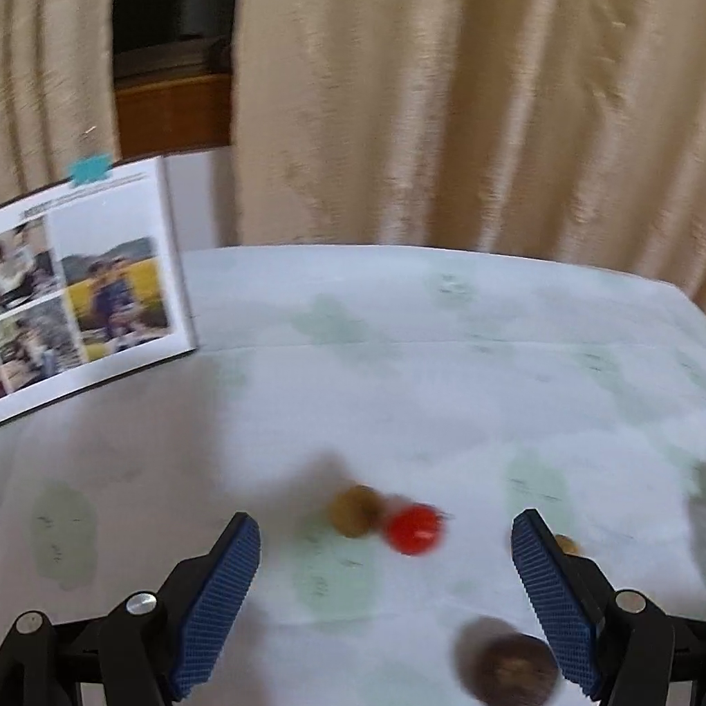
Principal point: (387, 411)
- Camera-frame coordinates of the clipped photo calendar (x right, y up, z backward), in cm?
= (-21.2, 7.3, -20.8)
